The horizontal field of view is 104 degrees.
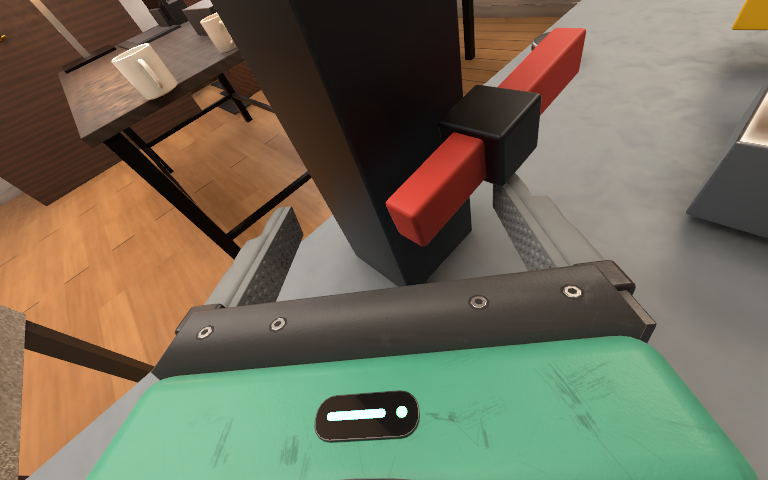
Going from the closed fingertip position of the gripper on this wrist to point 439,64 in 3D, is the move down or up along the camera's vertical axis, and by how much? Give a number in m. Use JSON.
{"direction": "up", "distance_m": 0.066}

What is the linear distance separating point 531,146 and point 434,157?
4.8 centimetres

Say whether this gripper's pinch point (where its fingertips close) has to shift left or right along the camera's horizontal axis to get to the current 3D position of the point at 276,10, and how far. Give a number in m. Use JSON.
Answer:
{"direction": "left", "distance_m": 0.040}

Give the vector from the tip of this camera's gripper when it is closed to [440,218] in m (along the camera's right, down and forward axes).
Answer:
(0.019, 0.010, -0.040)

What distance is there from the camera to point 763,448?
138mm

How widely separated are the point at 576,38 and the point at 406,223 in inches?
4.75

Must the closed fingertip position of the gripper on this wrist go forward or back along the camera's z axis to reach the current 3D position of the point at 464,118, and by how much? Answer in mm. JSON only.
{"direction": "back", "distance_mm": 37}

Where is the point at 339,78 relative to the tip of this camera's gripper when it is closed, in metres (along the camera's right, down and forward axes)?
(-0.021, -0.042, -0.051)

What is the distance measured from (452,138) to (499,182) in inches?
1.14

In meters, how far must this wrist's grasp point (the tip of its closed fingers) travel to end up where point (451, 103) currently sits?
0.065

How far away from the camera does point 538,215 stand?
4.48 inches

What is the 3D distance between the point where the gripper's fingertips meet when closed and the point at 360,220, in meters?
0.035

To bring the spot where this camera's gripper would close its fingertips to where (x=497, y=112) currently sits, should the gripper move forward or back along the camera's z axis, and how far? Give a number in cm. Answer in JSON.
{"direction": "back", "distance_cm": 4.1}

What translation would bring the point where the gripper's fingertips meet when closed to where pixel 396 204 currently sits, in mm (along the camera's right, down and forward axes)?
(1, 5, -48)

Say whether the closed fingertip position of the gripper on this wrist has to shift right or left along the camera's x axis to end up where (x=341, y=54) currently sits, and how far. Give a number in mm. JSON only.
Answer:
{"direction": "left", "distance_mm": 19}

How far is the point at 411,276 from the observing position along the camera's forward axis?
21.8 cm

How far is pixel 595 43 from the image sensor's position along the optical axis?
0.394 meters

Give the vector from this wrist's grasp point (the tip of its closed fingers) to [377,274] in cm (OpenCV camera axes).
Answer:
(-1.0, 4.8, 9.2)

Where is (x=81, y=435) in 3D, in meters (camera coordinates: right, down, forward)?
(-0.237, 0.153, 0.235)

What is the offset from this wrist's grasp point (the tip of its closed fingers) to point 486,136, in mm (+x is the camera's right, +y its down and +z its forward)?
(36, -22, -46)
